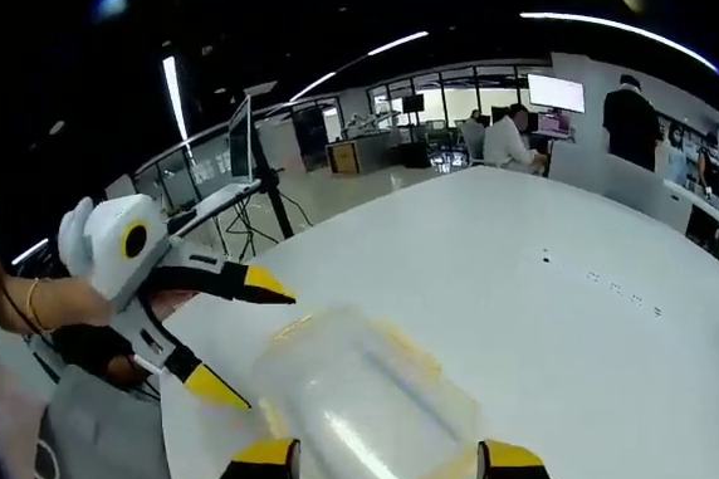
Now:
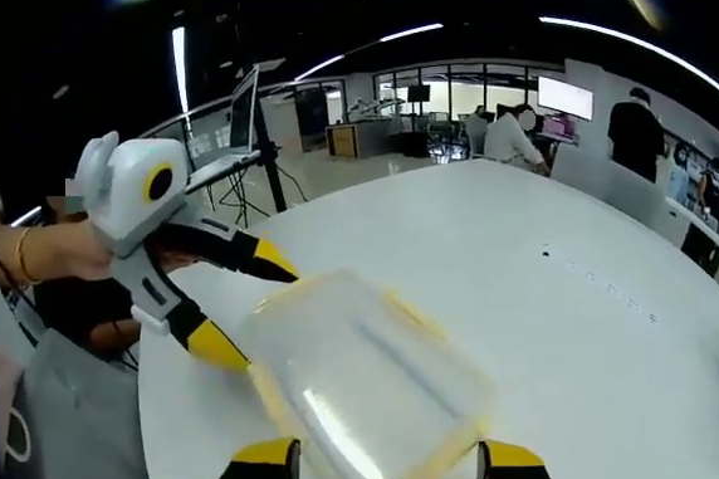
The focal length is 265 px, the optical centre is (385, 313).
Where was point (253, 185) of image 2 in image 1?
[261, 209]
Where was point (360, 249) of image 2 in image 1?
[362, 272]
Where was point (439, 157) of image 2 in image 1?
[440, 166]
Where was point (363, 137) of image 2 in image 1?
[364, 152]
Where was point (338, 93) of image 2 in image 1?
[334, 110]
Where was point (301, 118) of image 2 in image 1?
[300, 139]
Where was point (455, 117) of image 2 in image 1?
[452, 124]
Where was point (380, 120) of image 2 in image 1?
[378, 133]
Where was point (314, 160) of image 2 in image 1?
[319, 178]
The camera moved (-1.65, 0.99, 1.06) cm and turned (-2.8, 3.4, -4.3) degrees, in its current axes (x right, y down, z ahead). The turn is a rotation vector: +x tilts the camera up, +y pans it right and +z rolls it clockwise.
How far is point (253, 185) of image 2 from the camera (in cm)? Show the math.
Match in image 1: (261, 209)
Lens distortion: too large to triangulate
Estimated depth ≈ 336.8 cm
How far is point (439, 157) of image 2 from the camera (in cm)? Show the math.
Match in image 1: (440, 166)
Lens distortion: too large to triangulate
Estimated depth ≈ 366.9 cm
